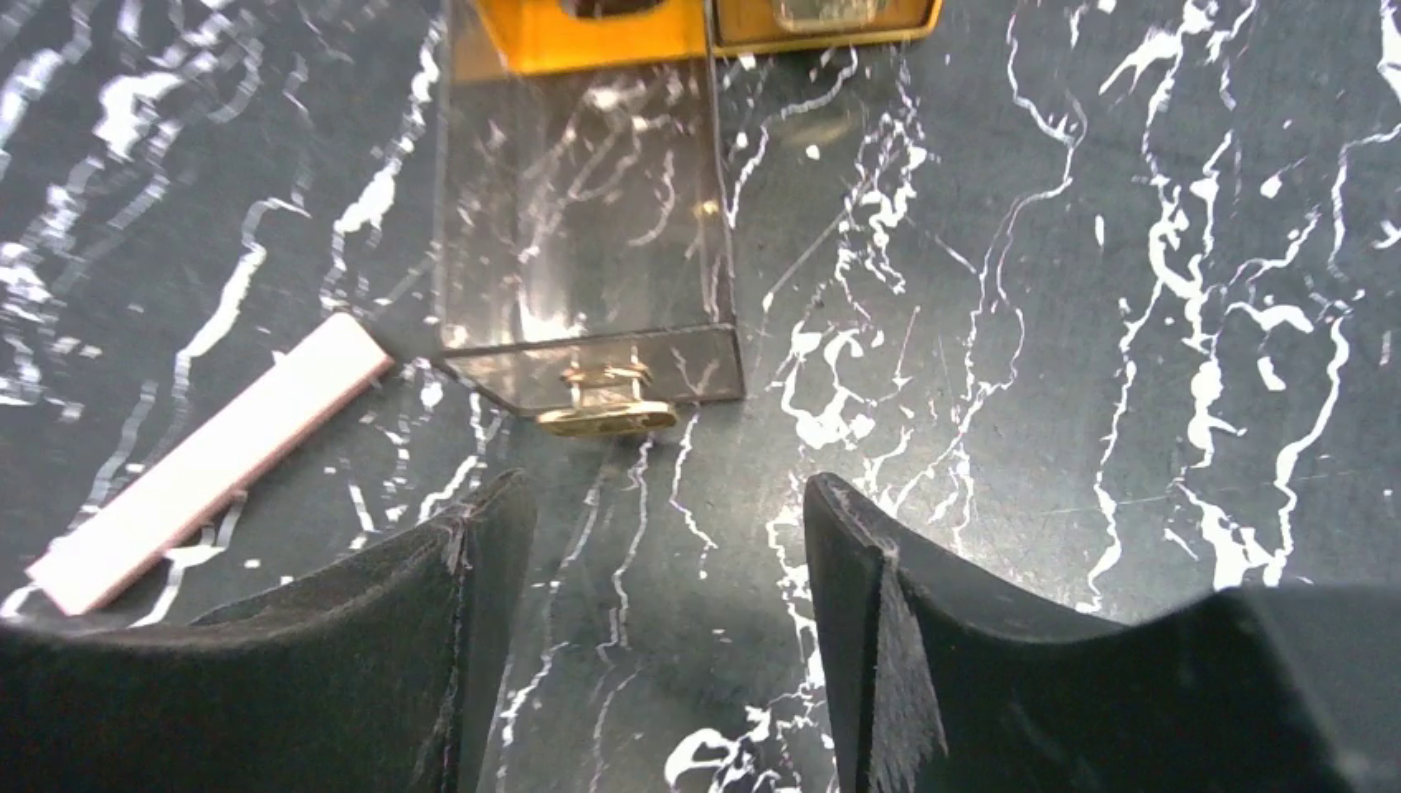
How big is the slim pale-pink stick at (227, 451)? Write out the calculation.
Real span ~ 13.2 cm
Edges: (50, 597), (369, 335)
Span in pixels = sqrt((369 - 50)**2 + (597 - 335)**2) = 413 px
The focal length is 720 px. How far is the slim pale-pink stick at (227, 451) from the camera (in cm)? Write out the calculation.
Depth = focal length * real span / span in pixels = 720 * 13.2 / 413 = 23.0 cm
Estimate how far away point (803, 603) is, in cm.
22.0
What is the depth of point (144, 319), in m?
0.27
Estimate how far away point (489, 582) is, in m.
0.12
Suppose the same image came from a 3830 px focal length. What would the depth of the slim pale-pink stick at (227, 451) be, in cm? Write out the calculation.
Depth = focal length * real span / span in pixels = 3830 * 13.2 / 413 = 122.4 cm
